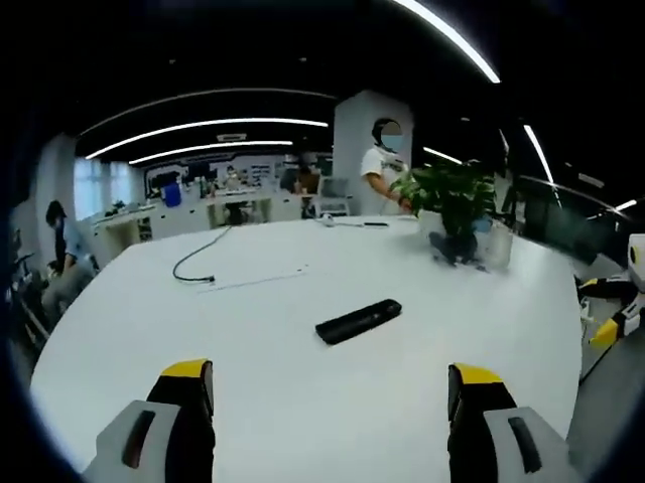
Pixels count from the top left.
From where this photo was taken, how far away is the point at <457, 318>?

It's about 0.33 metres away.

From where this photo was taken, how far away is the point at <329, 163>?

It's about 4.29 metres away.

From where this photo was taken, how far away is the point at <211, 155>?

It's about 3.58 metres away.

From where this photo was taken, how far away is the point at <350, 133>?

It's about 3.04 metres away.

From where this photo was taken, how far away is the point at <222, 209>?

It's about 2.47 metres away.

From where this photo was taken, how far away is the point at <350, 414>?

It's about 0.18 metres away.

